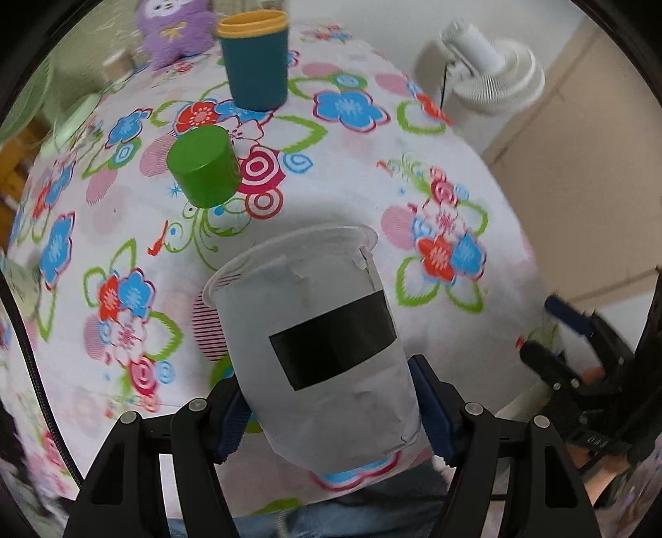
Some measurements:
Q1. Could you estimate how far the green cup at (204, 166) is from the camera (centimeters)? Format: JSON
A1. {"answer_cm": 13.8}

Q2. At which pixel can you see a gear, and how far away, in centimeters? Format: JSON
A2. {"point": null, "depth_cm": null}

